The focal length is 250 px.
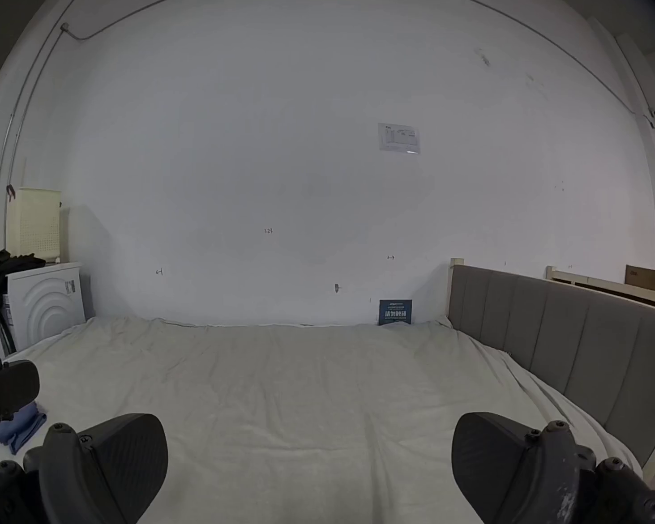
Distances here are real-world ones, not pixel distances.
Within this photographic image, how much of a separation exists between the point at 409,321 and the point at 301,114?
122.5 cm

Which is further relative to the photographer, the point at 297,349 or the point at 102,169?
the point at 102,169

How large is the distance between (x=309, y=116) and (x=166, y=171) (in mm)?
833

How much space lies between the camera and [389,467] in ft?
1.11

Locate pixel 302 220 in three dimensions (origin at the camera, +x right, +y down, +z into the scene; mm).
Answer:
(-119, -203, 1232)

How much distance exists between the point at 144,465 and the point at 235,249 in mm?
1246

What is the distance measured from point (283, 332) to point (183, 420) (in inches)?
26.03

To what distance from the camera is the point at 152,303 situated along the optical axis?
121.0 cm

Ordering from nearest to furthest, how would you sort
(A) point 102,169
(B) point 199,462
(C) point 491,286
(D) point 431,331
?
(B) point 199,462 → (C) point 491,286 → (D) point 431,331 → (A) point 102,169

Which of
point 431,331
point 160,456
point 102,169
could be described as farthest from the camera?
point 102,169

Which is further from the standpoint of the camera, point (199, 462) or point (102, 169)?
point (102, 169)

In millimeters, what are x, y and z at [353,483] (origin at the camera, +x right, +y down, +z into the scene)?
(50, 358, 305)

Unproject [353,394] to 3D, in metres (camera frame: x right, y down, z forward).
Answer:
(0.070, 0.333, 0.580)

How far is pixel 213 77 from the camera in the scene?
3.799 feet

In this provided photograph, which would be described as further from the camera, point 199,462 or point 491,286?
point 491,286

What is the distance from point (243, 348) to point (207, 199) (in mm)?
798

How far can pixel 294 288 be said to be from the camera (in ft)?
4.08

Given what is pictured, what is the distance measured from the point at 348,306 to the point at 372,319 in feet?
0.48

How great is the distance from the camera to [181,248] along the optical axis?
120.8 centimetres

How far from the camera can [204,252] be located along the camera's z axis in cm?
121.6

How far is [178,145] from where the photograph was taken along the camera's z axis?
3.862ft

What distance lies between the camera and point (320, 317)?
1254 millimetres

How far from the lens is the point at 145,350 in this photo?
2.427 feet
